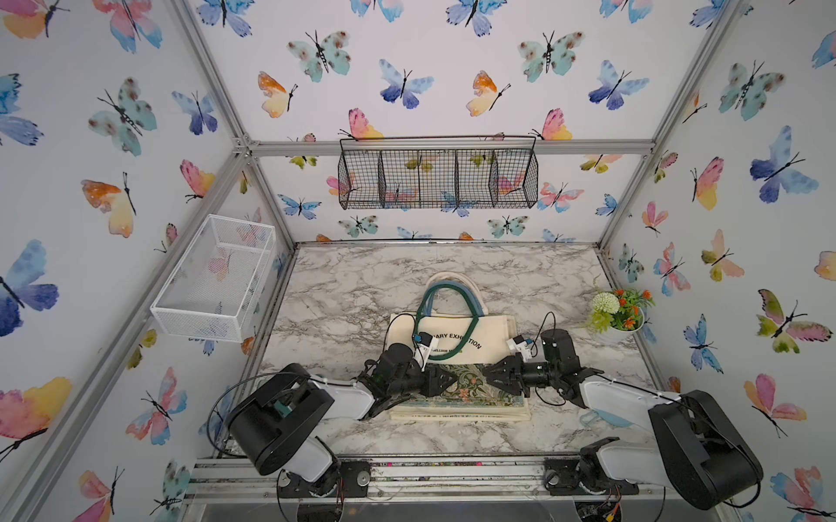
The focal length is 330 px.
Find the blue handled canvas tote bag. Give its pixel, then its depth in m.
(430, 300), 1.036 m
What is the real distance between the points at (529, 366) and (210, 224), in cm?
81.8
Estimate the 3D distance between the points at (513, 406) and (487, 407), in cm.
6.6
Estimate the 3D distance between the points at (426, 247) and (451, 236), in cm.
11.6
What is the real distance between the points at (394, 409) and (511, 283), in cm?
56.7
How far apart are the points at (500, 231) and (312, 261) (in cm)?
70.6
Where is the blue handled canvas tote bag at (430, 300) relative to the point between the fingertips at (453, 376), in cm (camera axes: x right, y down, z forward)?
-6.0, -18.2, 19.0
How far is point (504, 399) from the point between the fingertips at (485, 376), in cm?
7.2
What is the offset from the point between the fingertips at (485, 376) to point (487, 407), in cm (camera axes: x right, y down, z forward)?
0.9, 8.5, 1.9
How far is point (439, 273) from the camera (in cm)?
113.6
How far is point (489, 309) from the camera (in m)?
1.05
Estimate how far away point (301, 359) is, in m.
0.96
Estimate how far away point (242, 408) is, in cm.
46.1
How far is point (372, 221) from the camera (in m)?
1.21
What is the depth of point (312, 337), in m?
0.99
